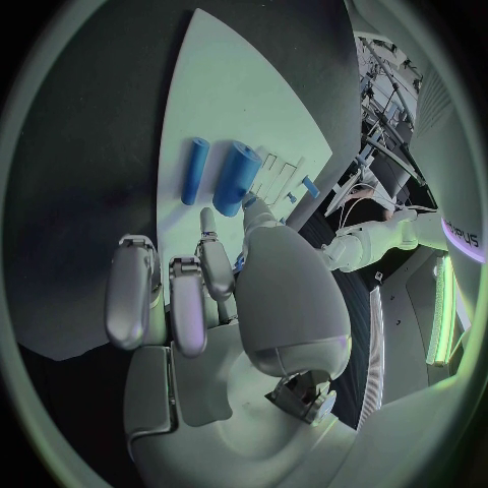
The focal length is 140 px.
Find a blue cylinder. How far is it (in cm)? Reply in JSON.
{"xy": [241, 167], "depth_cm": 11.3}
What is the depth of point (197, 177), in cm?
10.6
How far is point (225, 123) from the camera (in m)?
0.100
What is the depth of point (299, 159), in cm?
21.2
